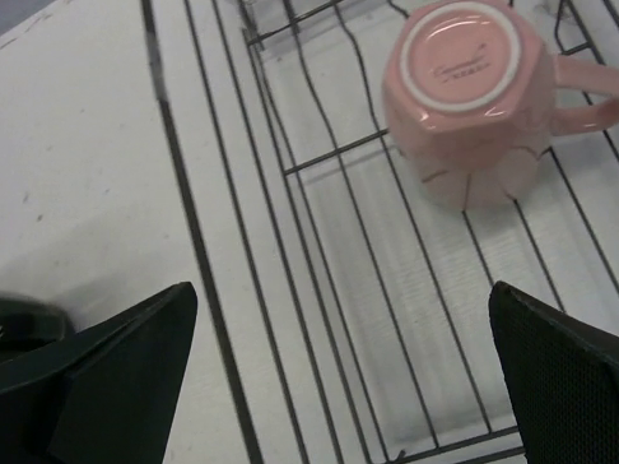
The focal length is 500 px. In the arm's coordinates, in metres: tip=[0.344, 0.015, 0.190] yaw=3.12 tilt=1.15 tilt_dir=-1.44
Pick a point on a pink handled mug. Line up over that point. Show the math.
Pink handled mug: pixel (474, 78)
Where the gripper would land: (431, 322)
Offset right in the picture: about 0.042 m
Offset up in the picture: about 0.085 m
Picture right, in the arm's axes = (cos(yaw), sin(yaw)) = (cos(3.12), sin(3.12)) = (-1.000, 0.022)
Picture up, in the arm's axes = (-sin(yaw), cos(yaw)) = (-0.022, -1.000)
Move = offset right * picture right + offset up * picture up = 0.042 * (-1.000, 0.022) + 0.085 * (-0.022, -1.000) = (-0.044, -0.084) m
Goal = tip + move = (0.344, 0.015) + (-0.044, -0.084) = (0.300, -0.069) m
Distance to move = sqrt((-0.044)^2 + (-0.084)^2) = 0.095 m
Lined up to begin with (within 0.02 m)? 0.095 >= 0.02, so no
